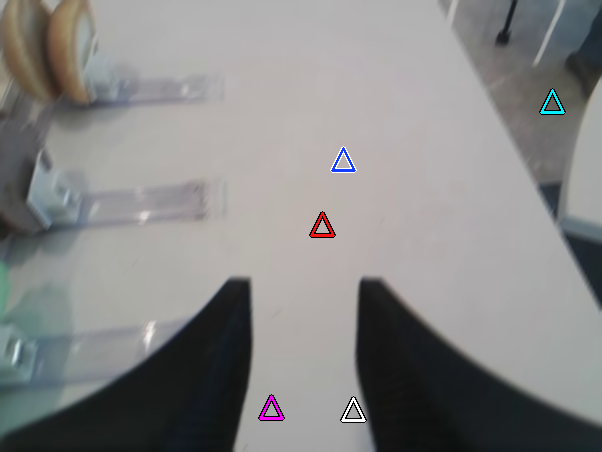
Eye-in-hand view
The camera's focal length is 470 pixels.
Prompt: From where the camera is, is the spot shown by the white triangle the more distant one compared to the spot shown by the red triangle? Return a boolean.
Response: False

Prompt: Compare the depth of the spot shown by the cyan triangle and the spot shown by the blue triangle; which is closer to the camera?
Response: The spot shown by the blue triangle.

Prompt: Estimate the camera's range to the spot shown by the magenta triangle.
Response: Around 30.7 centimetres.

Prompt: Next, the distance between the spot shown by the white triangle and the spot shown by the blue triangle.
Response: Around 22.0 centimetres.

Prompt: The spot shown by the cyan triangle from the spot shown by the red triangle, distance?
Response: Around 168.2 centimetres.

